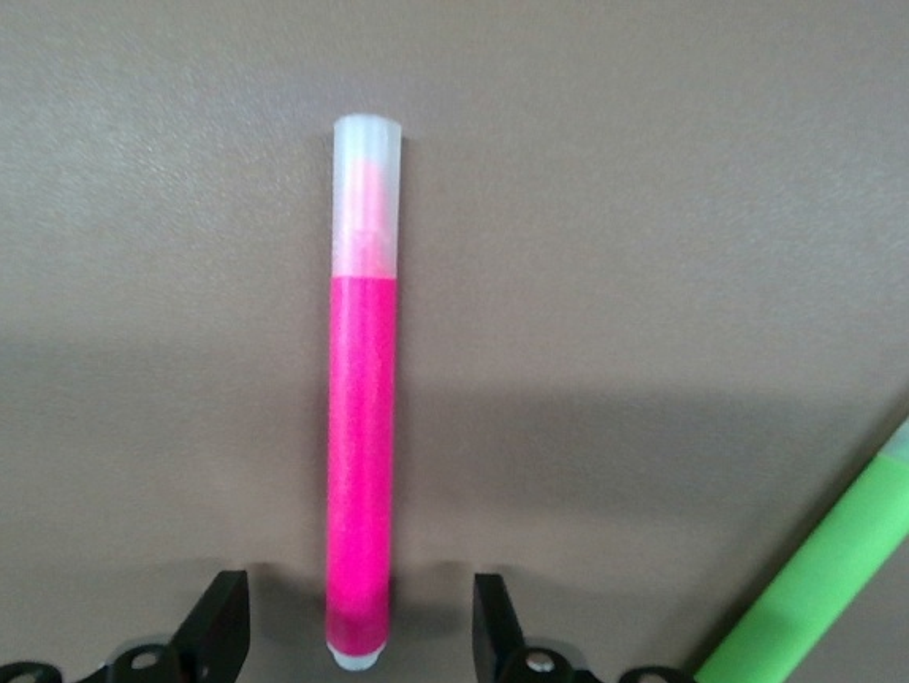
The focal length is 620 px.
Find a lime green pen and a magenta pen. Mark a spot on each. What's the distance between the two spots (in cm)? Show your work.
Lime green pen: pixel (814, 596), depth: about 15.2 cm
Magenta pen: pixel (363, 446), depth: about 14.3 cm
Offset in the image plane: about 11.9 cm
Depth offset = 15.2 - 14.3 = 0.9 cm
Total distance = sqrt(offset in the image plane^2 + depth offset^2) = sqrt(11.9^2 + 0.9^2) = 11.9 cm
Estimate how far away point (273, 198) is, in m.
0.149
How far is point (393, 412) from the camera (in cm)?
15.6
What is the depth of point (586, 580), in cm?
16.1
